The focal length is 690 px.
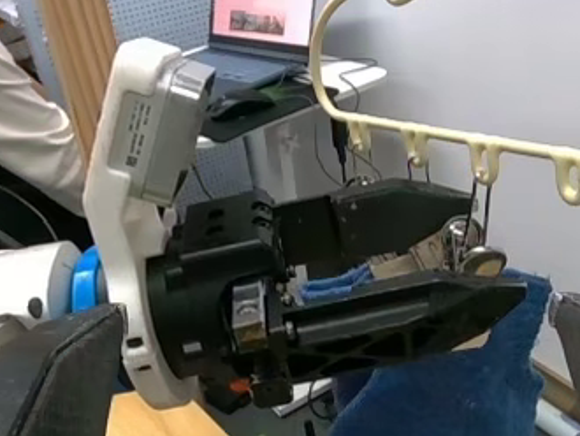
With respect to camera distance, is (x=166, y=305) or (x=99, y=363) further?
(x=166, y=305)

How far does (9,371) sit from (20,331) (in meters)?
0.150

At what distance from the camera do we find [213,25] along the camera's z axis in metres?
1.526

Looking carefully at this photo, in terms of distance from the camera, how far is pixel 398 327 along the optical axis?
198mm

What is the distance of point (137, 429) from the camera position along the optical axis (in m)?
0.472

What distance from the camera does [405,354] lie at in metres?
0.205

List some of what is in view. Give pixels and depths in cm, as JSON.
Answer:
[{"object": "blue sock", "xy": [431, 408], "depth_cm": 26.8}]

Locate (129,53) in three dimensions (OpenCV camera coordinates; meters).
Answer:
(-0.046, -0.047, 0.197)

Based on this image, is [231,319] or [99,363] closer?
[99,363]

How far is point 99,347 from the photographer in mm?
94

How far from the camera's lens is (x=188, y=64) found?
0.683ft

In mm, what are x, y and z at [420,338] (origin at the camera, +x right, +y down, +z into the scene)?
(39, 36, 206)

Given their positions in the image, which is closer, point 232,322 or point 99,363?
point 99,363

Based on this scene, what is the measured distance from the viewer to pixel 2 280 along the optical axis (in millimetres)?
227

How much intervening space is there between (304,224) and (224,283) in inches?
2.17

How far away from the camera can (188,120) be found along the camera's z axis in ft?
0.668

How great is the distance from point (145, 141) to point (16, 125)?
81.0 centimetres

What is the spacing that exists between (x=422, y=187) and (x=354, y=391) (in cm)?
9.2
